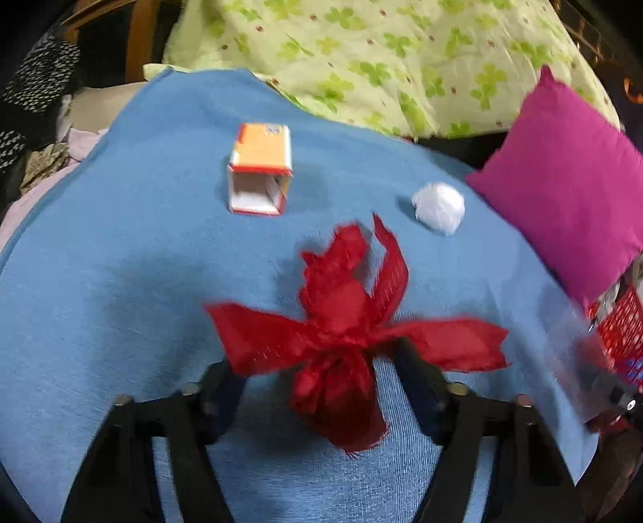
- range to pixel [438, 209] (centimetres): 22.4
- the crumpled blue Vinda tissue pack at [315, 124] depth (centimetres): No crumpled blue Vinda tissue pack in this image
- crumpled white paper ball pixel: [439, 206]
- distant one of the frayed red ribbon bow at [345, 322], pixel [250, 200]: pixel [250, 200]
